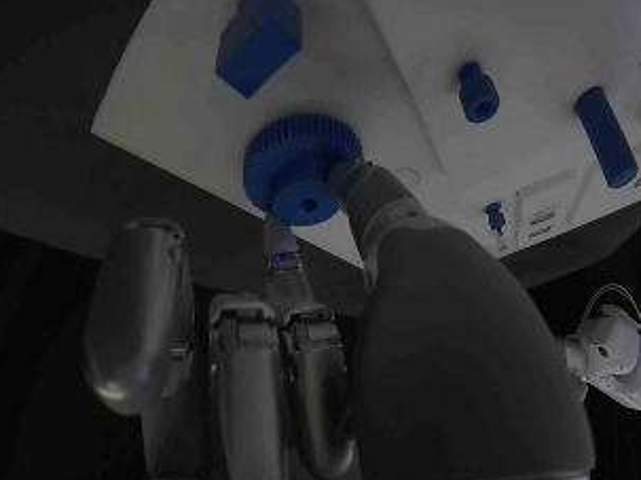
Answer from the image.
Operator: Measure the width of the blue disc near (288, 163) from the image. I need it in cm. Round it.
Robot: Looks like 4 cm.
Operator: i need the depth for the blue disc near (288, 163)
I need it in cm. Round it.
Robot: It's roughly 11 cm from the lens.
